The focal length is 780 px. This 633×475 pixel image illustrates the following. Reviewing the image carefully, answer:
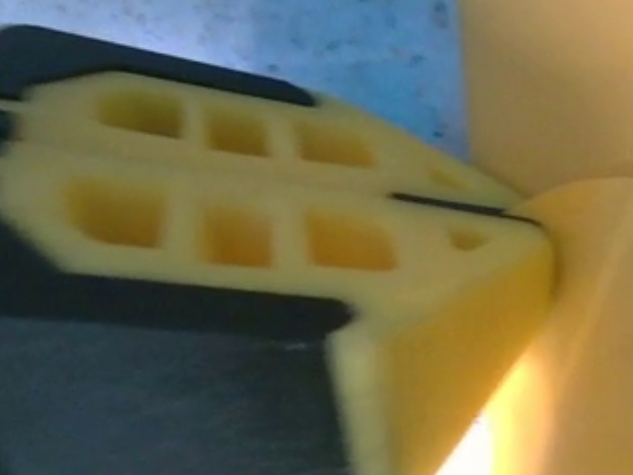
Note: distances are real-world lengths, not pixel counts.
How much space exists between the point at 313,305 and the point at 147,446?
0.020m

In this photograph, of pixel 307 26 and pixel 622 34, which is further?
pixel 307 26

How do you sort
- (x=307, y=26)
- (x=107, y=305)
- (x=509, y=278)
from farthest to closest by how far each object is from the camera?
1. (x=307, y=26)
2. (x=509, y=278)
3. (x=107, y=305)

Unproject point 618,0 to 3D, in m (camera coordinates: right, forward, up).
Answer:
(0.035, 0.087, 0.028)

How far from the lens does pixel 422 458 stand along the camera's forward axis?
0.086m

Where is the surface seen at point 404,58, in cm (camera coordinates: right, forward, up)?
(1.4, 12.3, 2.8)

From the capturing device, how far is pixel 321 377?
73 mm

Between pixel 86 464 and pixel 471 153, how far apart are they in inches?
2.64

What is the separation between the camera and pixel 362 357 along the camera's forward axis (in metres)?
0.072

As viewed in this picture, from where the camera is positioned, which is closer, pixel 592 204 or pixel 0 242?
pixel 0 242

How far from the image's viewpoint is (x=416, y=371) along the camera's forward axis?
7.8 centimetres

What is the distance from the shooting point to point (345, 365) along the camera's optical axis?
0.072 meters

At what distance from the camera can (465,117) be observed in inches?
4.43

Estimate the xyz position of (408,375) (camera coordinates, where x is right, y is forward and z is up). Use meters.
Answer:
(0.009, 0.077, -0.014)

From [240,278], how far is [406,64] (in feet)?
0.196

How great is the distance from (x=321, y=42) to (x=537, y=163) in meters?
0.054

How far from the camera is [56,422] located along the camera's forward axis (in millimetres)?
72

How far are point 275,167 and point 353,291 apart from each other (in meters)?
0.023

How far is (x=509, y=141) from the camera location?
10.6 cm

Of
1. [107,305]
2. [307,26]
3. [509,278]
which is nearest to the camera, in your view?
[107,305]

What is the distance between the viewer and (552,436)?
10.5 centimetres

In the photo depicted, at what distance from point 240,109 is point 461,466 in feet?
0.224

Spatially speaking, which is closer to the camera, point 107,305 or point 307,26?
point 107,305
